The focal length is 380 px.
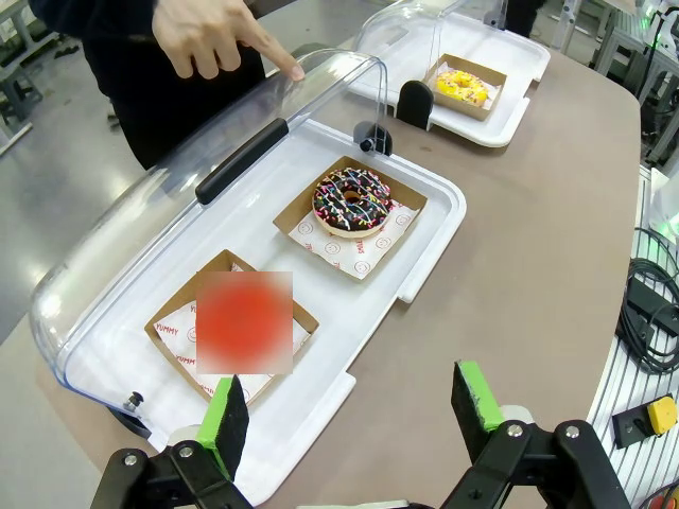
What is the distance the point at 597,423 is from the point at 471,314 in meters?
0.329

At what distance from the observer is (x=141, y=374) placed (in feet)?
1.202

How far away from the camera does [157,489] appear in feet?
0.270

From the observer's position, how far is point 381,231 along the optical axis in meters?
0.466

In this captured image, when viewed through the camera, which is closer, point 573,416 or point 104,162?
point 573,416

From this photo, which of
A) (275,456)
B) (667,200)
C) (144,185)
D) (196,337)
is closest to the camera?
(144,185)

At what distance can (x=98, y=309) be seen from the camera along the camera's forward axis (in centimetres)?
23.2

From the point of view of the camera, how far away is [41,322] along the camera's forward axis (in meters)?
0.225

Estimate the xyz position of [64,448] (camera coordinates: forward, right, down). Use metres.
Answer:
(0.331, -0.324, 0.222)

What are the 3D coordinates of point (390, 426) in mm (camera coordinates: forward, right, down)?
(356, 52, 166)

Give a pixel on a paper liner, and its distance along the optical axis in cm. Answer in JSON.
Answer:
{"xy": [178, 336], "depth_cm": 38.8}

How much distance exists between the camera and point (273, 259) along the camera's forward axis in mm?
448

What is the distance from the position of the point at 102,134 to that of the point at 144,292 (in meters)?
2.101

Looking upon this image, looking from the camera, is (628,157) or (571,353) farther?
(628,157)

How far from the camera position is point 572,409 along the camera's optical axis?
13.94 inches

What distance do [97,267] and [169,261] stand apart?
20.9 cm

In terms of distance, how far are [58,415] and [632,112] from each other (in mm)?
1174

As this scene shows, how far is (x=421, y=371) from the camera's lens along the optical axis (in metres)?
0.385
